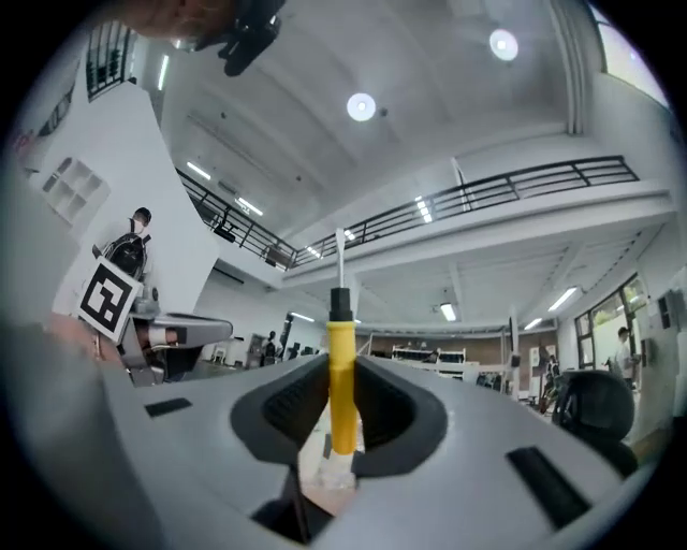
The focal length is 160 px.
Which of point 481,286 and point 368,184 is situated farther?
point 368,184

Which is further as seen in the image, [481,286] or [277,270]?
[277,270]

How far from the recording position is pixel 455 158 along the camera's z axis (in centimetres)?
257.7

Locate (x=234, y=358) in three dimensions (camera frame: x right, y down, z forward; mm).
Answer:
(-3075, 2266, 3655)

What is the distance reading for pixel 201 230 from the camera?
65.86 inches

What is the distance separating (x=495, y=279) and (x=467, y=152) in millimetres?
2641

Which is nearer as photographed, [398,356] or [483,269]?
[483,269]

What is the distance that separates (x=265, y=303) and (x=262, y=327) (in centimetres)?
75.9

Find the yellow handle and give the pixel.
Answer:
(342, 396)

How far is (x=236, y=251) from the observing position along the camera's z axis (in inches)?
133.31

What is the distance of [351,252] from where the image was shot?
2.727 meters

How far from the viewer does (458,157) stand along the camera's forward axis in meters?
2.533

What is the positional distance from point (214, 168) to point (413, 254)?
8035 mm

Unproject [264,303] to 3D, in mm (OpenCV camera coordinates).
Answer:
(-2621, 883, 4837)

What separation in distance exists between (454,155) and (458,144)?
319mm

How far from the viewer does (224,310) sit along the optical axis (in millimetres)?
3811

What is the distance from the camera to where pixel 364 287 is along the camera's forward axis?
3840mm

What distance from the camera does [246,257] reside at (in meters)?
3.543
